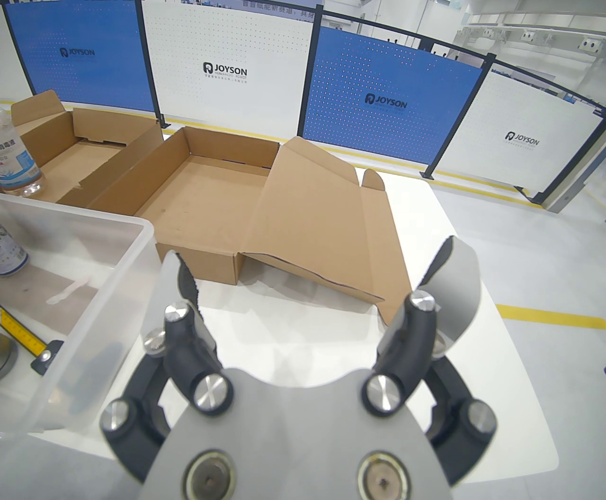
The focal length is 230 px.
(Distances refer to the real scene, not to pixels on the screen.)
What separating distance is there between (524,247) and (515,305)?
77.0 centimetres

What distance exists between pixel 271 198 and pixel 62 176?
16.60 inches

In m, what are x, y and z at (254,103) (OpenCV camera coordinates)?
(-0.461, -1.322, 2.152)

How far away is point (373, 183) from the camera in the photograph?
1.738 ft

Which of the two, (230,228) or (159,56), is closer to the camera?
(230,228)

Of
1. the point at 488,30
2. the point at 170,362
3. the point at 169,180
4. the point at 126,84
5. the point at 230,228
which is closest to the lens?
the point at 170,362

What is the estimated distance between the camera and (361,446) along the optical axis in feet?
0.162

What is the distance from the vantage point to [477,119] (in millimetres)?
2034

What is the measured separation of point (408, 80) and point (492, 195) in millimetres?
1518

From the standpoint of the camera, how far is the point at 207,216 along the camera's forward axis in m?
0.392

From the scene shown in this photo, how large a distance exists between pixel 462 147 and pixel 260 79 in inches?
81.98

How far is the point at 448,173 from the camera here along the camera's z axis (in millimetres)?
2493

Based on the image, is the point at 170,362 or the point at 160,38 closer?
the point at 170,362

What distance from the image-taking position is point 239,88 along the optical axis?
207.3 cm

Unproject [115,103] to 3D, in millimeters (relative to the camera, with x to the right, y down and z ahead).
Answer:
(-1932, -1412, 2186)

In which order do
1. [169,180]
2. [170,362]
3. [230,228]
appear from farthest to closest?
[169,180] → [230,228] → [170,362]

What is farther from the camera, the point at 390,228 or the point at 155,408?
the point at 390,228

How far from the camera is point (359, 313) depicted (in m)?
0.314

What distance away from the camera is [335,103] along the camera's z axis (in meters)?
2.096

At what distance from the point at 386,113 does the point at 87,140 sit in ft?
7.495

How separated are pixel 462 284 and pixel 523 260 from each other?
231.9 centimetres

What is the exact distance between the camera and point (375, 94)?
200.5 centimetres

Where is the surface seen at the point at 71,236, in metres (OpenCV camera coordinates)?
(-0.290, -0.005, 0.265)
